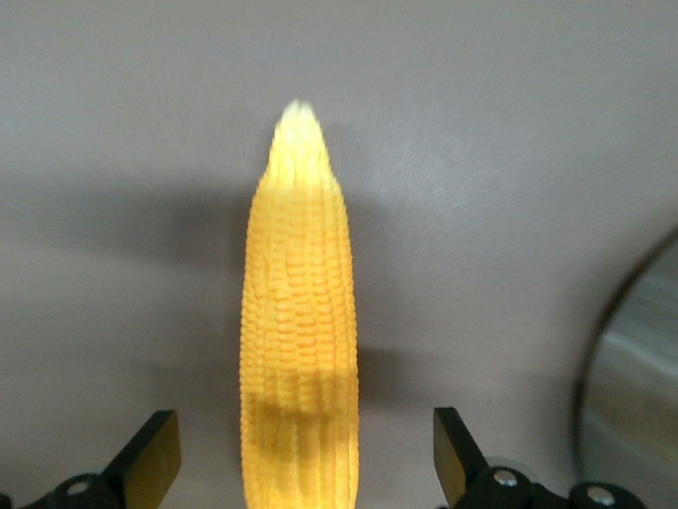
Operator: If I'm looking through this camera, how far away is pixel (415, 277), in centimetres?
Robot: Maybe 18.5 centimeters.
Operator: which one closer to camera, pixel (138, 406) or pixel (303, 422)?
Robot: Pixel (303, 422) is in front.
Operator: is pixel (227, 263) further away than 37 centimeters from cam
Robot: nope
